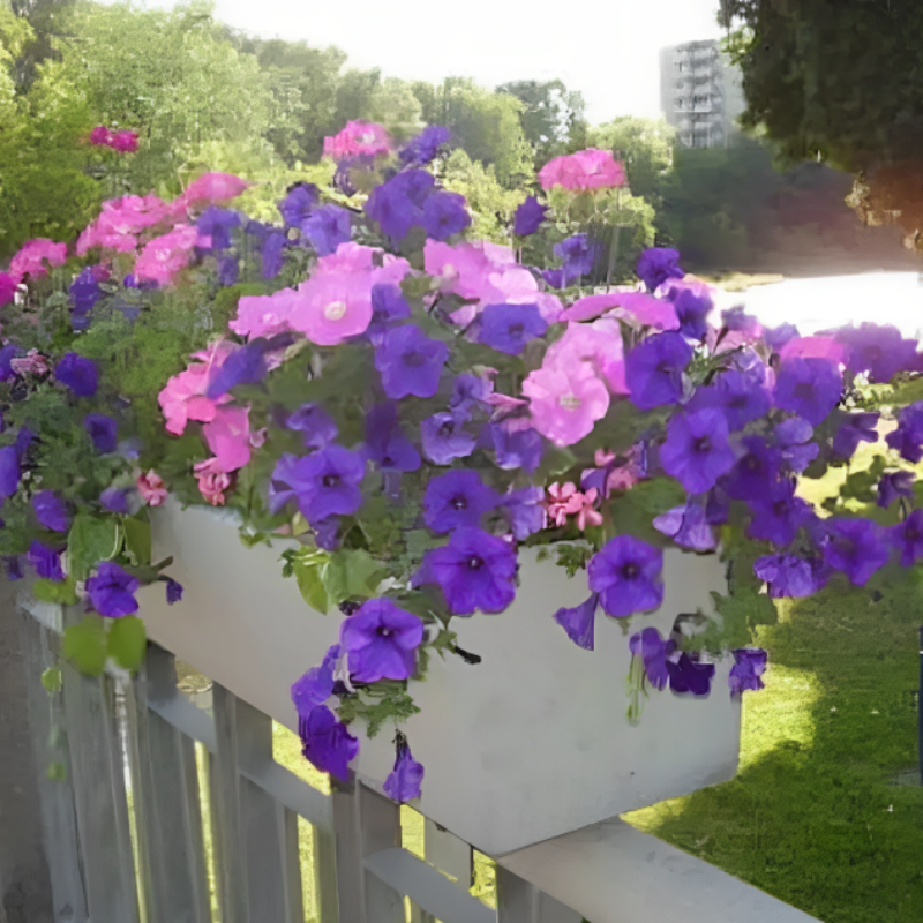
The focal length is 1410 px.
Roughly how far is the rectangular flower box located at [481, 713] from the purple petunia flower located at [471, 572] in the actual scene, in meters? It comes to 0.140 m.
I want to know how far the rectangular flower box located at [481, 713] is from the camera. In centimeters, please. Looks like 112.6 cm.
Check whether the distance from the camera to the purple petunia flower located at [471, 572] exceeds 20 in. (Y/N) Y
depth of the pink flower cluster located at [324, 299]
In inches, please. Around 43.3 in.
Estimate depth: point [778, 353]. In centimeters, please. Around 109.5 cm.
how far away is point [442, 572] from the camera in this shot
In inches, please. 41.4 in.
